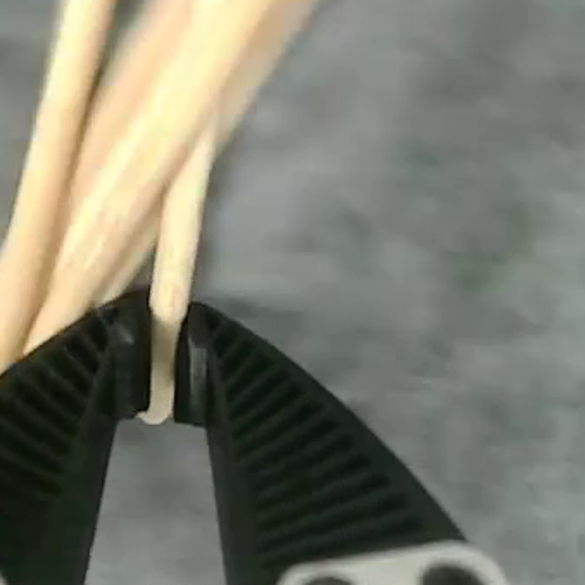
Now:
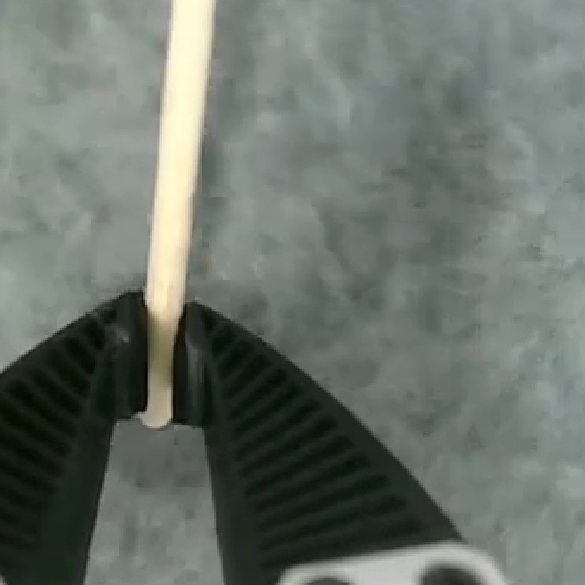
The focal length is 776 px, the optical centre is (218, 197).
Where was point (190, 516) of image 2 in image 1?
hidden
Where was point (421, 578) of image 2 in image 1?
on the gripper
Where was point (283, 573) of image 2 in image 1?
on the gripper
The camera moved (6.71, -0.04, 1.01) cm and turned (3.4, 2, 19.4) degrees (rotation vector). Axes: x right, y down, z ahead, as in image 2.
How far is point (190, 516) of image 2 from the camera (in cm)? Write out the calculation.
In image 1: hidden, so can't triangulate
Depth ≈ 14.4 cm
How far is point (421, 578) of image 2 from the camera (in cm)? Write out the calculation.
In image 1: it moves with the camera, so can't triangulate
Depth ≈ 7.5 cm
